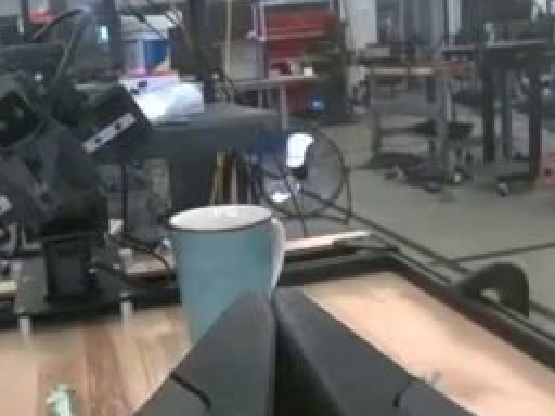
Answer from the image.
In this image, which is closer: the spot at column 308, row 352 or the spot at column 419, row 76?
the spot at column 308, row 352
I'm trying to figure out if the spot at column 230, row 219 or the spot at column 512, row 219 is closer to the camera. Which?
the spot at column 230, row 219
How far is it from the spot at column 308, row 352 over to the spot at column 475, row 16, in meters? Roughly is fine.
4.7 metres
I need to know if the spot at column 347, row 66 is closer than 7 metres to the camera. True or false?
true
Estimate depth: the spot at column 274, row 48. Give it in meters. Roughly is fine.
4.4 metres
